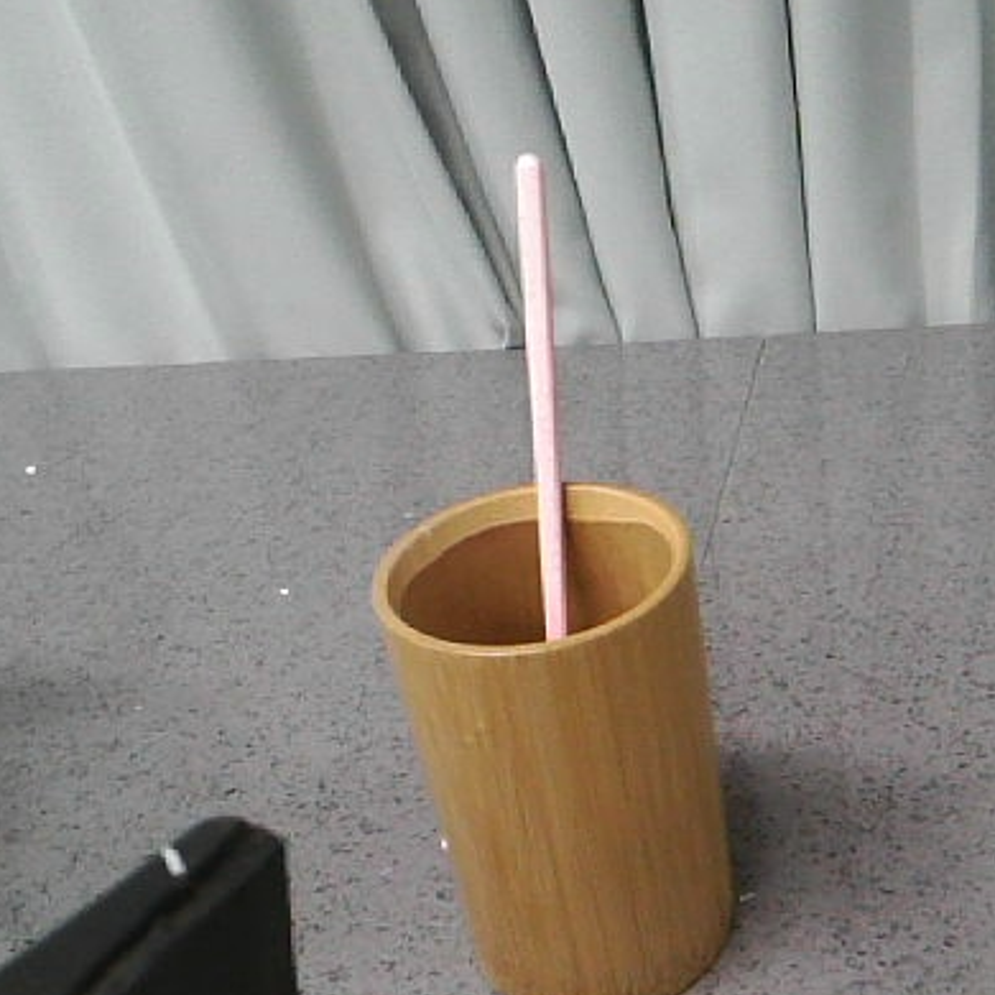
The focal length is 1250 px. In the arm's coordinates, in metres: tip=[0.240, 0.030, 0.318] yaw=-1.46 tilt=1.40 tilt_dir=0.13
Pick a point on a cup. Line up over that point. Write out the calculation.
Cup: pixel (567, 751)
Going straight down, the gripper lands: below the image
Error right in the image: about -0.043 m
Error up in the image: about 0.153 m
Image right, in the arm's axes = (cos(yaw), sin(yaw)) = (cos(-1.46), sin(-1.46)) = (0.111, -0.994)
Image up, in the arm's axes = (-sin(yaw), cos(yaw)) = (0.994, 0.111)
Move = error right * image right + error up * image up = -0.043 * (0.111, -0.994) + 0.153 * (0.994, 0.111) = (0.147, 0.060) m
Goal = tip + move = (0.240, 0.030) + (0.147, 0.060) = (0.387, 0.090) m
Distance to move = sqrt(0.147^2 + 0.060^2) = 0.159 m
Lined up already (within 0.02 m)? 0.159 >= 0.02, so no
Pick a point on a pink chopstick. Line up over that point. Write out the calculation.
Pink chopstick: pixel (529, 174)
Going straight down, the gripper lands: below the image
Error right in the image: about -0.040 m
Error up in the image: about 0.260 m
Image right, in the arm's axes = (cos(yaw), sin(yaw)) = (cos(-1.46), sin(-1.46)) = (0.111, -0.994)
Image up, in the arm's axes = (-sin(yaw), cos(yaw)) = (0.994, 0.111)
Move = error right * image right + error up * image up = -0.040 * (0.111, -0.994) + 0.260 * (0.994, 0.111) = (0.254, 0.069) m
Goal = tip + move = (0.240, 0.030) + (0.254, 0.069) = (0.494, 0.099) m
Distance to move = sqrt(0.254^2 + 0.069^2) = 0.263 m
Lined up already (within 0.02 m)? 0.263 >= 0.02, so no
